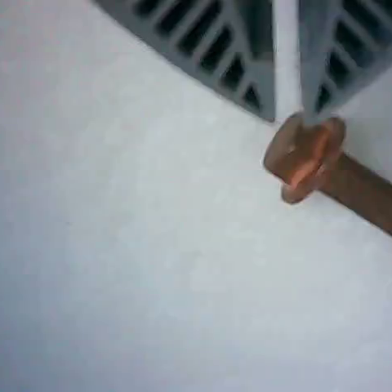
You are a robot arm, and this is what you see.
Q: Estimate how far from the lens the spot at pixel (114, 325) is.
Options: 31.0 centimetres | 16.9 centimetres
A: 16.9 centimetres
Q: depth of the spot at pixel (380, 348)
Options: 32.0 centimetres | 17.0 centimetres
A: 17.0 centimetres
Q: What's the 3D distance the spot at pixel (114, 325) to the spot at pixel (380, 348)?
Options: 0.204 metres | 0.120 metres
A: 0.120 metres
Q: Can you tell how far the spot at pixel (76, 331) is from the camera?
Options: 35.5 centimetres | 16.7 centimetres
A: 16.7 centimetres
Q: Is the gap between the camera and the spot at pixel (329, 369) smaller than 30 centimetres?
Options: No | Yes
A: Yes
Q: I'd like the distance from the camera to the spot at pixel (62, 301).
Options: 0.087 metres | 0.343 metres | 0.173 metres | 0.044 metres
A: 0.173 metres
